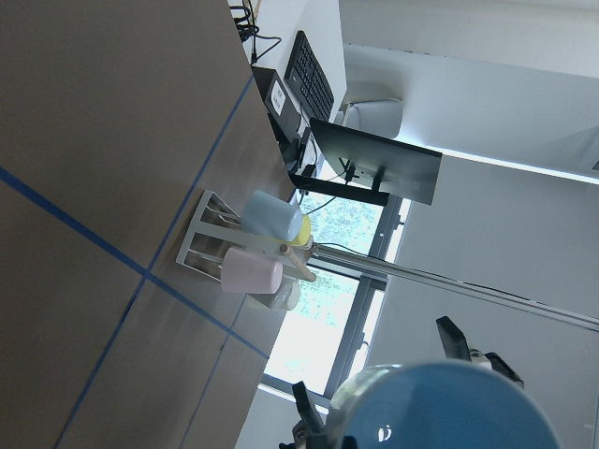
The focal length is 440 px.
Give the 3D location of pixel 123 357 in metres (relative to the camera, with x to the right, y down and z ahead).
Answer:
(-0.258, 0.191, 0.634)

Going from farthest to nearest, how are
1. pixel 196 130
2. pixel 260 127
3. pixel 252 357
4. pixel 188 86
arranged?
pixel 252 357, pixel 260 127, pixel 196 130, pixel 188 86

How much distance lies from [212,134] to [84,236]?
0.281 m

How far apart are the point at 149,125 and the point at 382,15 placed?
209.1 cm

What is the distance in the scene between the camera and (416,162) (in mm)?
1025

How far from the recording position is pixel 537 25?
208.2cm

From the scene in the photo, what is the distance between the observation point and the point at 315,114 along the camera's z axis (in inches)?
55.82

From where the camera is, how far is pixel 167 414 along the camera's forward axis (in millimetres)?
808

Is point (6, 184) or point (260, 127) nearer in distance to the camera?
point (6, 184)

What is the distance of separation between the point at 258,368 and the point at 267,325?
0.447 ft

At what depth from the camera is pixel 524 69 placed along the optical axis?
81.08 inches

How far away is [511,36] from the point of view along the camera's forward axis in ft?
6.883

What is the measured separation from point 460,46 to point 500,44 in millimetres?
181

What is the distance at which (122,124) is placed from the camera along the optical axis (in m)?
0.516

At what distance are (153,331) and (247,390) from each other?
609 millimetres

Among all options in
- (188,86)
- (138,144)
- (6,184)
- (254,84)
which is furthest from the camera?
(254,84)

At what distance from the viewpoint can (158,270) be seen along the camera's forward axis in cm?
66.2

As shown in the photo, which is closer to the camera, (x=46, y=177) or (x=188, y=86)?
(x=46, y=177)

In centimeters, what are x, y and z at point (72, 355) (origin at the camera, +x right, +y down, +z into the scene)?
(-28.0, 15.9, 53.4)

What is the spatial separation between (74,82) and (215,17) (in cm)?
27.4

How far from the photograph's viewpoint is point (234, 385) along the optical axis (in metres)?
1.108

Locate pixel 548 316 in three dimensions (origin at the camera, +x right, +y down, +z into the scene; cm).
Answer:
(71.3, 25.7, 124.4)

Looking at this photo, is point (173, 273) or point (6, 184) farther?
point (173, 273)
